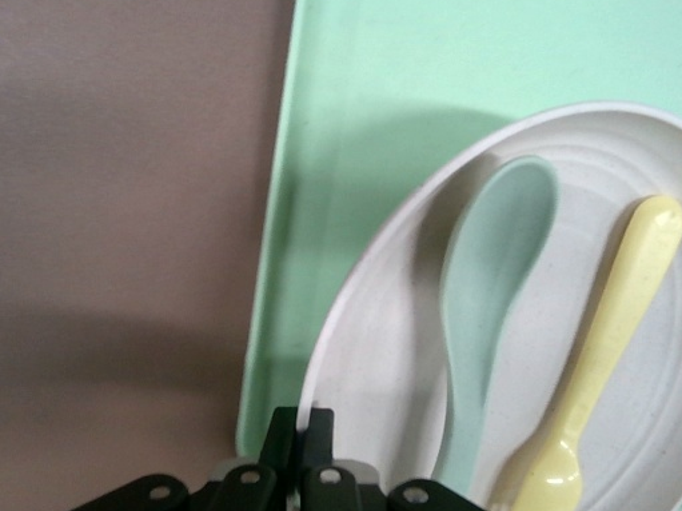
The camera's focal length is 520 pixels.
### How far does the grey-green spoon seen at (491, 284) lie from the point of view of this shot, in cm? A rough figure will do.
Approx. 16 centimetres.

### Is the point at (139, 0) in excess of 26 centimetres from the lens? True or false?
False.

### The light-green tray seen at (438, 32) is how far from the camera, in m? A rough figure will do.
Approx. 0.20 metres.

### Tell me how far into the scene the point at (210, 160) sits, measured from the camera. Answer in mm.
Approx. 195 millimetres.

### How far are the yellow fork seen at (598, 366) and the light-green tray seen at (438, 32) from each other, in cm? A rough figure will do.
Approx. 14 centimetres.

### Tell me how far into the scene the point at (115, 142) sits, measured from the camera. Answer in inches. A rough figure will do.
Approx. 7 inches.

